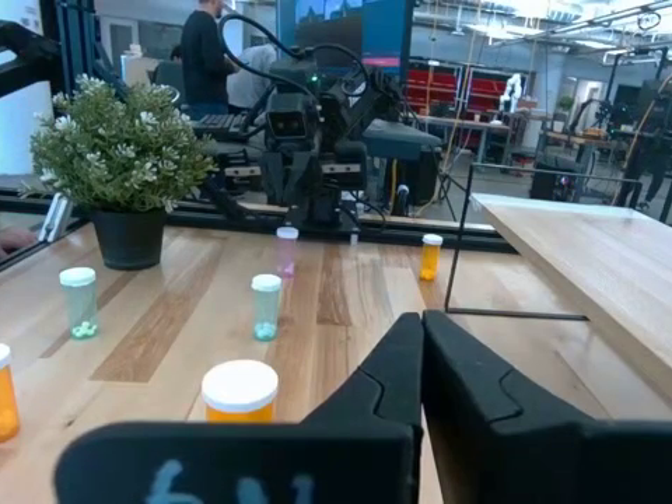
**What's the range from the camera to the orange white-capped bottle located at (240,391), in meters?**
~0.273 meters

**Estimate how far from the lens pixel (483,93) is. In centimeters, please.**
~404.2 centimeters

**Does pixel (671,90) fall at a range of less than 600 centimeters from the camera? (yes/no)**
yes

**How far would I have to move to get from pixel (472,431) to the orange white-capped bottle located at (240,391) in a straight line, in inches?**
~9.1 inches

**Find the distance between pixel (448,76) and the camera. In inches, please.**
~158.5 inches

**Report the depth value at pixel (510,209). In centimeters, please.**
~43.8 centimeters

